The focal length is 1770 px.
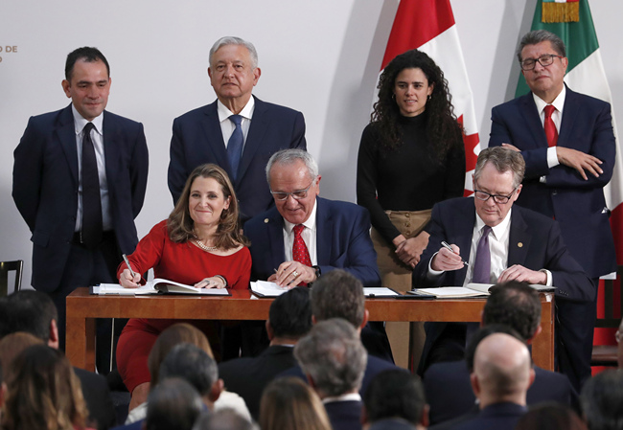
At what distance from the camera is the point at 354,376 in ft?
16.1

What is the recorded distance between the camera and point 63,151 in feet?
33.3

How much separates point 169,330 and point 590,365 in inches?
174

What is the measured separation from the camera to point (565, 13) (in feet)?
38.4

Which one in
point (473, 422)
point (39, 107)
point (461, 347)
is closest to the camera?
point (473, 422)

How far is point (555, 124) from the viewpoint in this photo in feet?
33.9

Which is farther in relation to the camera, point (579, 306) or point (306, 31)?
point (306, 31)

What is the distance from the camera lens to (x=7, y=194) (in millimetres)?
12430

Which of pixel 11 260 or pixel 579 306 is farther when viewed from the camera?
pixel 11 260

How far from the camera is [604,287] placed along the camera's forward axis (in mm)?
10453

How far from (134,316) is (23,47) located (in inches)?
201

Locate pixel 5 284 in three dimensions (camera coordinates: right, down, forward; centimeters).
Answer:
(-180, 41, 1045)

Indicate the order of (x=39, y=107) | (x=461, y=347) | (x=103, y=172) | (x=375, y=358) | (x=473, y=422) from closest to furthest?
(x=473, y=422), (x=375, y=358), (x=461, y=347), (x=103, y=172), (x=39, y=107)

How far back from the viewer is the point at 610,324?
10117 mm

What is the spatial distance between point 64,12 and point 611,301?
4.45 meters

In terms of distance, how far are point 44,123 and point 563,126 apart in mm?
2987

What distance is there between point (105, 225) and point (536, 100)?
2.60 m

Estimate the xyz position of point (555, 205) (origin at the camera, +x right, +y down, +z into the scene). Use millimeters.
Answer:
(1385, -54, 10070)

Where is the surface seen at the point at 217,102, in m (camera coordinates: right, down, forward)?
(-0.55, -0.66, 10.39)

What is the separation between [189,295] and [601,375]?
3550mm

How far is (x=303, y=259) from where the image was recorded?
906 centimetres

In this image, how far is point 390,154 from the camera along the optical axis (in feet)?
34.3

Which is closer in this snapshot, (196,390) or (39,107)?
(196,390)
